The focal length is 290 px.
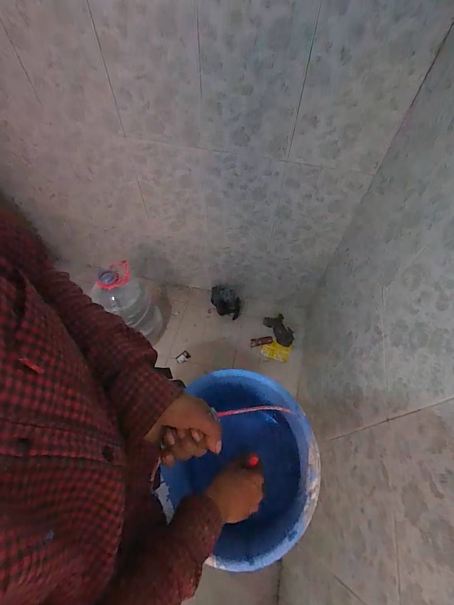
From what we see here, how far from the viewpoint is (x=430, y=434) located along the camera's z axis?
36.0 centimetres

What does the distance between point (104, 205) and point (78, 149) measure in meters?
0.226

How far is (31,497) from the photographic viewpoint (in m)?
0.198

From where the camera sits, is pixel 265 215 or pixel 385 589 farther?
pixel 265 215

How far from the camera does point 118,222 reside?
3.935 ft

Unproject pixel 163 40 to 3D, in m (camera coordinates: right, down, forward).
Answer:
(-0.137, -0.566, 0.620)

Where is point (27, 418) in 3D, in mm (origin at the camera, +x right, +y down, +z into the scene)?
(-126, 73, 181)

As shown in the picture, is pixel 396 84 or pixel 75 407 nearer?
pixel 75 407

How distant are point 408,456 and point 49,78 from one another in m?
1.175

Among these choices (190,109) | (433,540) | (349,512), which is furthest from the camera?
(190,109)

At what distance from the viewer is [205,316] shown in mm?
1392

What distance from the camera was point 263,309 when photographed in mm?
1404

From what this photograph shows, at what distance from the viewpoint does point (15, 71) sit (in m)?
0.783

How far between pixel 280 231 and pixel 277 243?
5.9cm

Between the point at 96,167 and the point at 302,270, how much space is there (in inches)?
33.39

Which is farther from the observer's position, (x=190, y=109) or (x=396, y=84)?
(x=190, y=109)

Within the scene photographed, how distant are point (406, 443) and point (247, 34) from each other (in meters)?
0.776

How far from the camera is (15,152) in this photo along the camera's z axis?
1.018 metres

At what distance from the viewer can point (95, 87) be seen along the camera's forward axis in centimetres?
80.1

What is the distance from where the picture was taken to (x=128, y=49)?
677 millimetres

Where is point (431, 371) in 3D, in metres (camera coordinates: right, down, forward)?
(0.270, 0.091, 0.379)

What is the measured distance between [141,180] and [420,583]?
111.6 cm

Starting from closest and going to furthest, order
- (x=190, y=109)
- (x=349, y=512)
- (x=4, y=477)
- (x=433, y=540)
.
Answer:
(x=4, y=477) → (x=433, y=540) → (x=349, y=512) → (x=190, y=109)
